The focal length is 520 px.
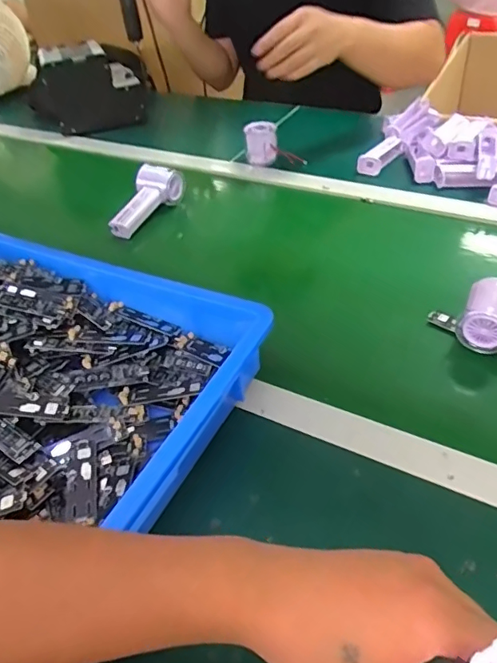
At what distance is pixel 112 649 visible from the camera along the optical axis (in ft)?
0.887

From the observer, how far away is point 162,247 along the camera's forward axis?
87.6cm

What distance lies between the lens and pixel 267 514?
0.431 m

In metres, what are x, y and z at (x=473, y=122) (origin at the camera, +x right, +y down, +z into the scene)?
(0.374, -0.347, 0.861)

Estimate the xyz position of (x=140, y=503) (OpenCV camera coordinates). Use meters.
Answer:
(-0.076, 0.120, 0.363)

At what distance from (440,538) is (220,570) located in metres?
0.212

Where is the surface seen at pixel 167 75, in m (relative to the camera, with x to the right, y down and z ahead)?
(-0.203, -0.642, 1.299)

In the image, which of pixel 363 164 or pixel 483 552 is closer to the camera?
pixel 483 552

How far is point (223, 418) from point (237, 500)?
0.265 feet

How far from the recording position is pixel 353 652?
0.241 meters

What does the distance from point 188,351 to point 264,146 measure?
49.3 cm

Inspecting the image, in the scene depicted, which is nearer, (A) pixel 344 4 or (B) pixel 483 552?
(B) pixel 483 552

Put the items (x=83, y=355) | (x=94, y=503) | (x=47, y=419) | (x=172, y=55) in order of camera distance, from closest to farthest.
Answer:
(x=94, y=503), (x=47, y=419), (x=83, y=355), (x=172, y=55)

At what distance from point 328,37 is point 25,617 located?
33.08 inches

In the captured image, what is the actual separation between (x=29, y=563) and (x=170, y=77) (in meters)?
1.300

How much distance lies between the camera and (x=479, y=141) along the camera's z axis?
2.657 feet

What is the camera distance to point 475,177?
2.543ft

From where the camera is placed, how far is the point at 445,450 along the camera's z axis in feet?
1.516

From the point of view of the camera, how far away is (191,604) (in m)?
0.265

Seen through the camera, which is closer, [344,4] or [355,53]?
[355,53]

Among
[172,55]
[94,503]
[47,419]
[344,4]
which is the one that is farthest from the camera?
[172,55]

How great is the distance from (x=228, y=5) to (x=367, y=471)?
1.161 m

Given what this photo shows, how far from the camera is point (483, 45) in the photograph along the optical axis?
1321mm
